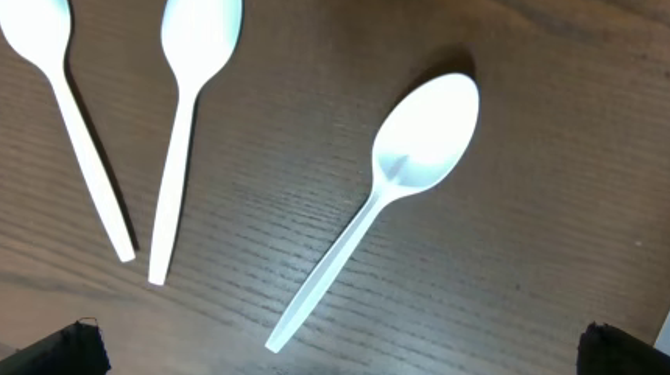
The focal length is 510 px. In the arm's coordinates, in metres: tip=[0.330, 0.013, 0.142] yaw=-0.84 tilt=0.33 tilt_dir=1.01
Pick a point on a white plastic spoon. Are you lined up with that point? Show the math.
White plastic spoon: at (427, 131)
Where the gripper would land: (363, 199)
Offset right in the picture ≈ 0.028 m
Offset up in the picture ≈ 0.034 m
Picture right, in the arm's axes = (cos(yaw), sin(yaw)) = (cos(-0.84), sin(-0.84)) = (0.667, -0.745)
Picture up, in the arm's axes = (-sin(yaw), cos(yaw)) = (0.745, 0.667)
Move = offset right · picture right + offset up · picture up = 0.028 · (0.667, -0.745) + 0.034 · (0.745, 0.667) = (0.044, 0.002) m
Target = tip + move = (0.330, 0.013) + (0.044, 0.002) = (0.374, 0.015) m
Length of the move = √(0.044² + 0.002²) = 0.044 m
Lined up (within 0.02 m)? 0.044 ≥ 0.02, so no
